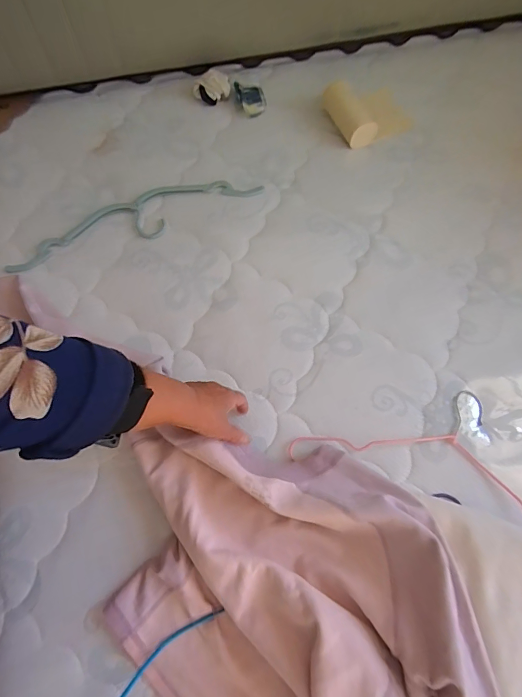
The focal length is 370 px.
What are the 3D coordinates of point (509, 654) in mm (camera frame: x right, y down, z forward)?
(254, 312, 378)

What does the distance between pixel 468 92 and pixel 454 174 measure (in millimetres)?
248

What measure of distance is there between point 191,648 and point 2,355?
383 mm

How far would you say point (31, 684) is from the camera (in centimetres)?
40.1

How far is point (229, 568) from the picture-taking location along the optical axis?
0.401 metres

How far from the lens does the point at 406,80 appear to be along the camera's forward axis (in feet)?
2.574

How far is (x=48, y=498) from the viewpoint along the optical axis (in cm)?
47.3

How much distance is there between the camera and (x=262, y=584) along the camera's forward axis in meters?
0.399

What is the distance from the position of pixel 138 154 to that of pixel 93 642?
2.401ft

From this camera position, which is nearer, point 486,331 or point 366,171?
point 486,331

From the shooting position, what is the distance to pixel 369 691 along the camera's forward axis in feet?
1.133

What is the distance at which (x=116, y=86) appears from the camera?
75.0 cm

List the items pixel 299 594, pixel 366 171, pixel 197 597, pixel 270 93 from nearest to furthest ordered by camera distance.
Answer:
pixel 299 594 → pixel 197 597 → pixel 366 171 → pixel 270 93

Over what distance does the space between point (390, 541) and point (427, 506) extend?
0.075 metres

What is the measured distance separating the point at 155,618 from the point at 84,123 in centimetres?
82.2

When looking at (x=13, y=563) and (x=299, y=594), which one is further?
(x=13, y=563)

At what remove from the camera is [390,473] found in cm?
49.0

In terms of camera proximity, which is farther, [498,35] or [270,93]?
[498,35]

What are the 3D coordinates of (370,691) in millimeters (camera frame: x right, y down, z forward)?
(102, 317, 345)

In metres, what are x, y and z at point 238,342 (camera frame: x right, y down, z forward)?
(-0.033, -0.009, 0.550)

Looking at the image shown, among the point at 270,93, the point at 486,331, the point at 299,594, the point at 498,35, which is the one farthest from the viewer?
the point at 498,35

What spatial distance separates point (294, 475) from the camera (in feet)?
1.525

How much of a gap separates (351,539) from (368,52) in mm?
994
